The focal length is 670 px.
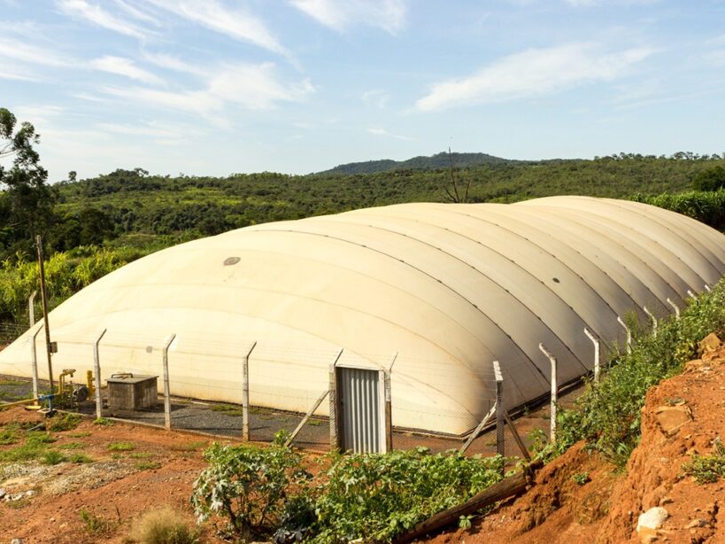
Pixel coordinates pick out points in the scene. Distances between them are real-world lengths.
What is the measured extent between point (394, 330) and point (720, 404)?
7.74 meters

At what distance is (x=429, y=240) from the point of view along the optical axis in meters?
19.7

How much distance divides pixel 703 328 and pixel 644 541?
317 inches

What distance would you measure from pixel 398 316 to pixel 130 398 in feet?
21.4

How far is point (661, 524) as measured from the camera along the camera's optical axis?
5.06 m

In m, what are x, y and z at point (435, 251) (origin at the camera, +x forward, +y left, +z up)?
(18.76, -2.05, 0.59)

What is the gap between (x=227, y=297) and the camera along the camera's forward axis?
16.9 m

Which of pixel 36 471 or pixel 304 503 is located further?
pixel 36 471

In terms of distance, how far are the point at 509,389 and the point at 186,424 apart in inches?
279

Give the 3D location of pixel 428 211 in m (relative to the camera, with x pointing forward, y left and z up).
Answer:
(24.48, -2.42, 2.23)

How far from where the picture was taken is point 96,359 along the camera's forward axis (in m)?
15.8

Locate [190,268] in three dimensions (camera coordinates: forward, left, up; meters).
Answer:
(18.80, 4.80, 0.11)

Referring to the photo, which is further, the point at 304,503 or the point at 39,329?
the point at 39,329

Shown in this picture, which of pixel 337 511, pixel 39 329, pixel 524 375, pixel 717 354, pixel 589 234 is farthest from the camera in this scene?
pixel 589 234

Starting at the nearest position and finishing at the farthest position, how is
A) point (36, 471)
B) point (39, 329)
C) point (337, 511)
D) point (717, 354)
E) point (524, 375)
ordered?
point (337, 511), point (717, 354), point (36, 471), point (524, 375), point (39, 329)

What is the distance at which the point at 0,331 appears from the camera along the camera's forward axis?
27983 millimetres

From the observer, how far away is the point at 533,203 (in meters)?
34.9

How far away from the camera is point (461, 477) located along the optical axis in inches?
348

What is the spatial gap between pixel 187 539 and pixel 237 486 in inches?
41.6

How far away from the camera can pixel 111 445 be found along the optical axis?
13.8 metres

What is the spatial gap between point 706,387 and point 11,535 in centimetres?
974

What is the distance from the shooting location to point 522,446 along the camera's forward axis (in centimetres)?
904

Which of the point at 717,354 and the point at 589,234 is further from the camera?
the point at 589,234
